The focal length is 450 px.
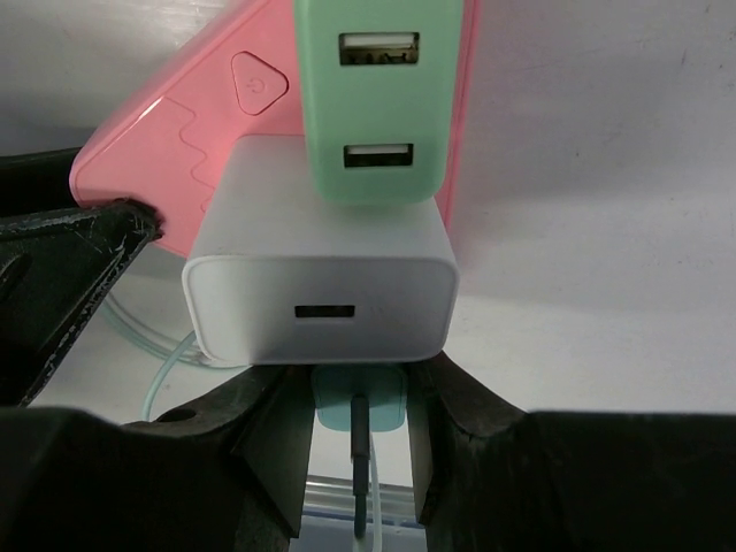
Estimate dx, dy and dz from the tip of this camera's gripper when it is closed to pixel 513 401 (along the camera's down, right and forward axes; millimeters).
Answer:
(53, 81, 101)

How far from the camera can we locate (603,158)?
14.6 centimetres

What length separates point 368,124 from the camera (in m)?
0.08

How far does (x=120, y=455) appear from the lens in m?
0.03

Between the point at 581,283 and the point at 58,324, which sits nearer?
the point at 58,324

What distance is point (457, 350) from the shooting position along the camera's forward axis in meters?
0.22

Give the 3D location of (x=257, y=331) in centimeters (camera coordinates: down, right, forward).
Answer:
(1.2, -2.6, 9.6)

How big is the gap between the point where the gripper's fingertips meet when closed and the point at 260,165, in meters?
0.06

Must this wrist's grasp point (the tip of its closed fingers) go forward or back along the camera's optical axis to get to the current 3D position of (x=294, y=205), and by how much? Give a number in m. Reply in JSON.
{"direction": "back", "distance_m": 0.052}

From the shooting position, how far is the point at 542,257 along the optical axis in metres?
0.18

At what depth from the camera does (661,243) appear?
0.548 ft

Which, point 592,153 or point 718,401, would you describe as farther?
point 718,401

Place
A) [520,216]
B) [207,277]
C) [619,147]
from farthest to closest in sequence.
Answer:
[520,216]
[619,147]
[207,277]

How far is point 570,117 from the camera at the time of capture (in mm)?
138

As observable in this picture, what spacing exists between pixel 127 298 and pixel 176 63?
0.14m

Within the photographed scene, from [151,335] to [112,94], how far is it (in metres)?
0.13

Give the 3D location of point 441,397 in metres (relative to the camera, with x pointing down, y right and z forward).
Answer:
(0.023, 0.012, 0.084)

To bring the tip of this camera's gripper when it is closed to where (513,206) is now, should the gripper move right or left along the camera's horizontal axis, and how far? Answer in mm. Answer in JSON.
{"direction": "right", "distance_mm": 54}

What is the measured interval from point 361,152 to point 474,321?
0.14 metres

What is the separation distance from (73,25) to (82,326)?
8.8 centimetres

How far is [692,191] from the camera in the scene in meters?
0.15

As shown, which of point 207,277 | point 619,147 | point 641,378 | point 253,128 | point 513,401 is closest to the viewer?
point 207,277

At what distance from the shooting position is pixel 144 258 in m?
0.20

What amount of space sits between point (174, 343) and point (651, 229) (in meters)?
0.23

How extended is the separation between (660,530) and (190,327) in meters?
0.23

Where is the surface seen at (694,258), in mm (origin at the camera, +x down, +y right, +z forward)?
(-6, 121, 170)

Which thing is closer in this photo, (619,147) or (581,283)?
(619,147)
